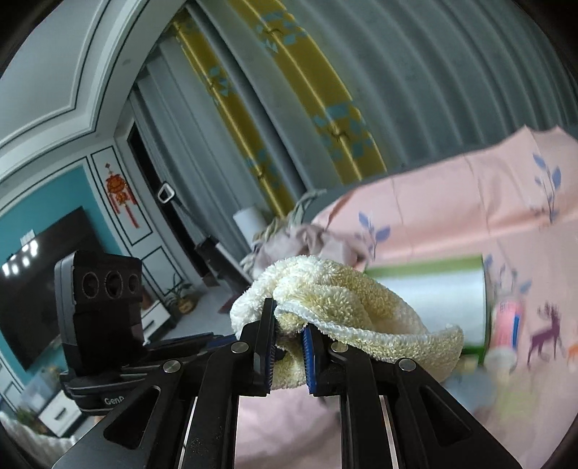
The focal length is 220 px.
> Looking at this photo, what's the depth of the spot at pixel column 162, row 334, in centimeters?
182.9 centimeters
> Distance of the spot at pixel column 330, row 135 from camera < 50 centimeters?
No
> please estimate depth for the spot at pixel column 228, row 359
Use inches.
2.6 inches
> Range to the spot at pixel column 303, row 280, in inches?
4.4 inches
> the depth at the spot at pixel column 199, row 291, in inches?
97.0 inches
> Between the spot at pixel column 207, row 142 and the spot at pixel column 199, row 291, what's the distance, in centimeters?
175.5 centimeters
